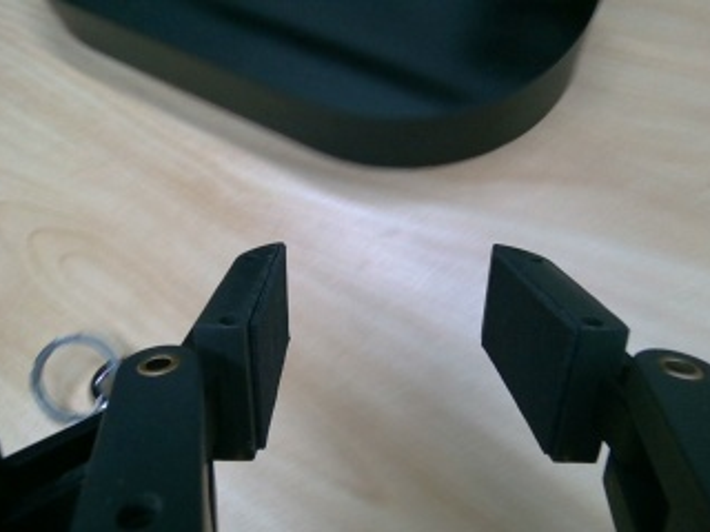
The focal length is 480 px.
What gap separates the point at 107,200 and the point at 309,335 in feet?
0.360

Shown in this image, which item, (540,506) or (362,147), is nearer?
(540,506)

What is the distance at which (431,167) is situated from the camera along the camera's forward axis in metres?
0.191

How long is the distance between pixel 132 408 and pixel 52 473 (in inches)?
0.60

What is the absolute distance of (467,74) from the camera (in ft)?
0.688

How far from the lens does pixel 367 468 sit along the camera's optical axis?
5.74 inches

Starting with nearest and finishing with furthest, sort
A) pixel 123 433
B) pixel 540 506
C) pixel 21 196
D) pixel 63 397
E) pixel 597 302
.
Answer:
pixel 123 433 → pixel 597 302 → pixel 540 506 → pixel 63 397 → pixel 21 196

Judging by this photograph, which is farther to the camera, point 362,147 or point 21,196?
point 21,196

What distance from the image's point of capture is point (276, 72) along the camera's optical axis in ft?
0.735

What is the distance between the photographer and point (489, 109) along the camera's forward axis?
167mm

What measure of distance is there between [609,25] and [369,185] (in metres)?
0.134

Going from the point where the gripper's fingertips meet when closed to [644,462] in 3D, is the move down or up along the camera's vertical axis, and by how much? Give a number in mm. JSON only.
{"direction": "down", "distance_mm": 20}

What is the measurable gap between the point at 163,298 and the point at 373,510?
0.105 metres

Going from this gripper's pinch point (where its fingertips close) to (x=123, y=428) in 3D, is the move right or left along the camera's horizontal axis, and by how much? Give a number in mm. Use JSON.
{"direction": "left", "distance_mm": 35}

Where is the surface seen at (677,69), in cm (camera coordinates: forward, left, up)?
(20.1, -13.4, 8.2)

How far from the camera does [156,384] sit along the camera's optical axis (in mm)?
66

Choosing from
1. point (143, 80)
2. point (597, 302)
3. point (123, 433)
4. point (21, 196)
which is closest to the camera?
point (123, 433)

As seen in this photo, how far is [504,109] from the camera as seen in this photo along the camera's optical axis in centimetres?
17.1

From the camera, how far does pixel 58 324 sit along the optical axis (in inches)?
7.04

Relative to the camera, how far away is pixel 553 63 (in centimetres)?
16.9

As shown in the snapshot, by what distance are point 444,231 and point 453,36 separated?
0.102m

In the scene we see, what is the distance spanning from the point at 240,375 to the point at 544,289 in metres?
0.054

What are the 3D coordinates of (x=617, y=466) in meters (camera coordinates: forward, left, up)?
(0.069, -0.037, -0.029)

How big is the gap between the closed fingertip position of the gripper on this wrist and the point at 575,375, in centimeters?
4.7

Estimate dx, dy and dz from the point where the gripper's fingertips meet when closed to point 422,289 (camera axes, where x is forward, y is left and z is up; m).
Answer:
(0.057, -0.017, -0.002)

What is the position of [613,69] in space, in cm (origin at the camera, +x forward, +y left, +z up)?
(20.4, -10.9, 8.3)
